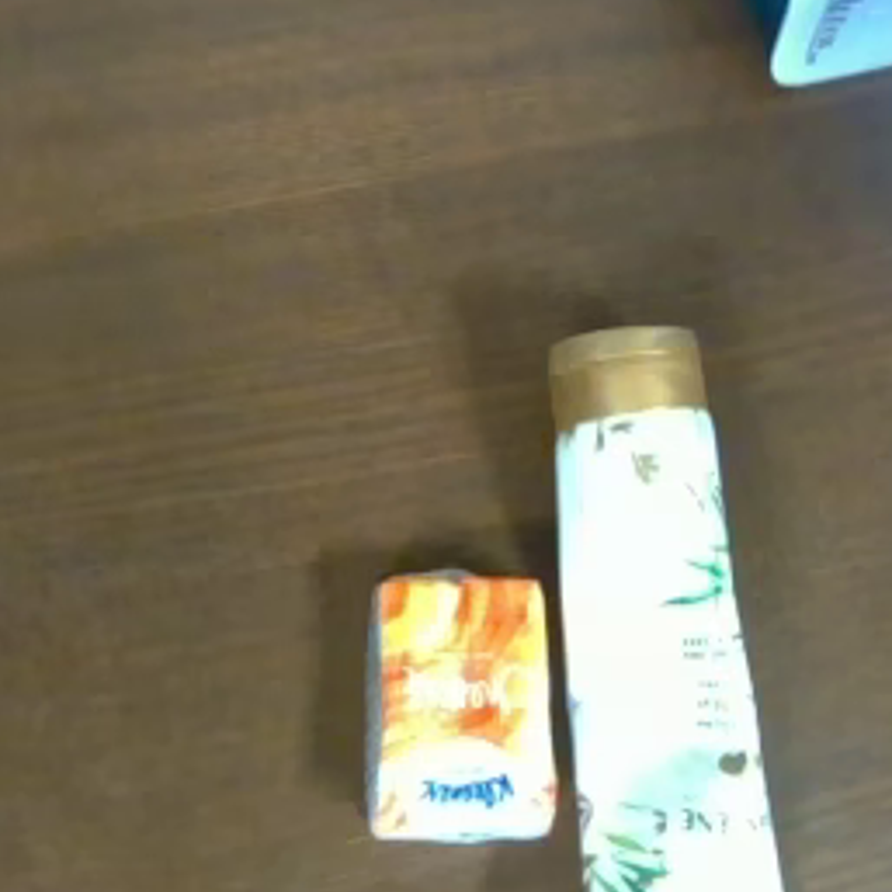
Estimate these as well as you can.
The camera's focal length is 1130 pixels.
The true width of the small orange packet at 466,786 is 53 mm.
